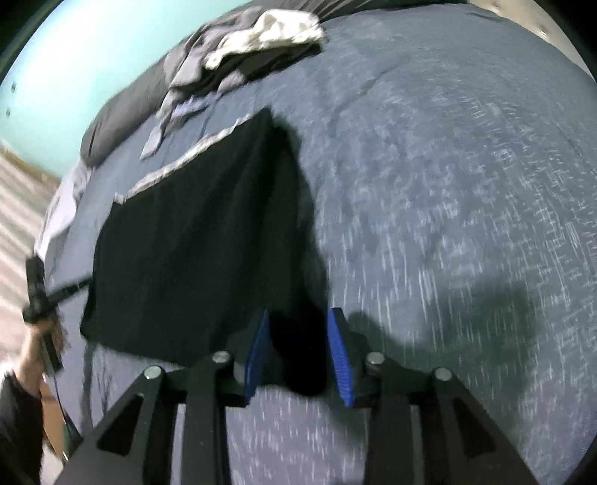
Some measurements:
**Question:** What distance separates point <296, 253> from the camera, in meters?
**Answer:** 0.167

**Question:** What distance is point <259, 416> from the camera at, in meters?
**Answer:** 0.135

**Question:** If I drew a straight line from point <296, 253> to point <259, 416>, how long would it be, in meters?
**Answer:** 0.124

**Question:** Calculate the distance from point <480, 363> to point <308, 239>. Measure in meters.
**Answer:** 0.147

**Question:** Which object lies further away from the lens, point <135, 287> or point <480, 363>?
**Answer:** point <135, 287>

